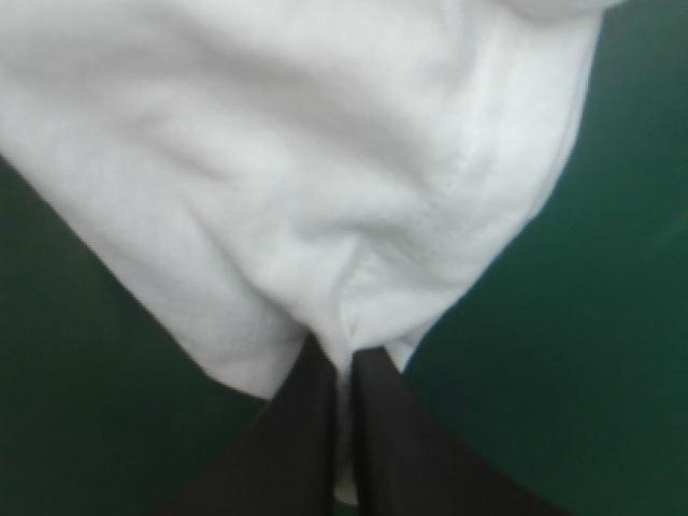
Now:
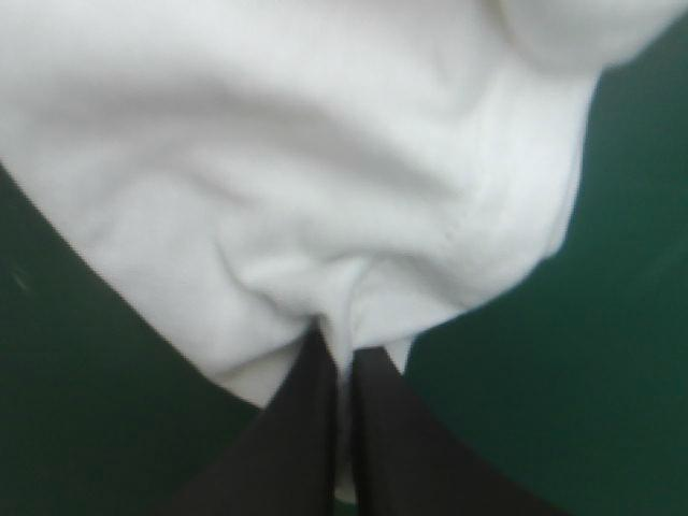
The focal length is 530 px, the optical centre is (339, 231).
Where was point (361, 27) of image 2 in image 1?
out of view
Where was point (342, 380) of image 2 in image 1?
on the gripper
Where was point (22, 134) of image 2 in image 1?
out of view
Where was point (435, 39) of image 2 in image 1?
out of view
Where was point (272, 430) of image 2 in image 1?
on the gripper
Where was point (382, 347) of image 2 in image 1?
on the gripper
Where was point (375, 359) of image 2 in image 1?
on the gripper
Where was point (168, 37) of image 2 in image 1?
out of view
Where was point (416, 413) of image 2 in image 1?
on the gripper
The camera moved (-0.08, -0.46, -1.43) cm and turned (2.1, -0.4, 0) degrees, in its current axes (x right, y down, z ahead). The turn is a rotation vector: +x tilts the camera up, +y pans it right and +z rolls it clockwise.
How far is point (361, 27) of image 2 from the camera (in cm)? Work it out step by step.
Match in image 1: out of view, so can't triangulate
Depth ≈ 9.1 cm
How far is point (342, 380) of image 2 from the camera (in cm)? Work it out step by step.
Match in image 1: it moves with the camera, so can't triangulate
Depth ≈ 10.6 cm
